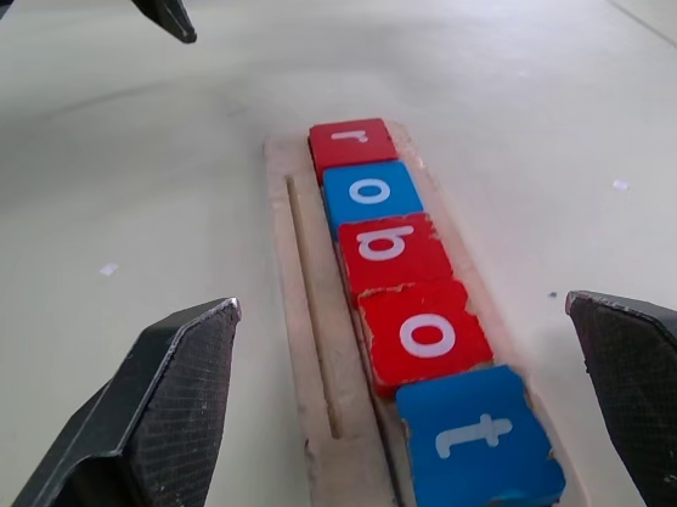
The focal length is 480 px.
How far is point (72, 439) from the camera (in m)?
0.057
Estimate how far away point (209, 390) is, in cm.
8.1
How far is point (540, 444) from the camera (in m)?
0.099
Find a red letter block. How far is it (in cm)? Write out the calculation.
Pixel: (390, 252)
Edges: (344, 267), (438, 239)
Size in pixels = √((438 - 344)² + (267 - 239)²) = 98 px
Real size ≈ 3.0 cm
Depth = focal length × real size / size in pixels = 480 × 3.0 / 98 = 14.7 cm
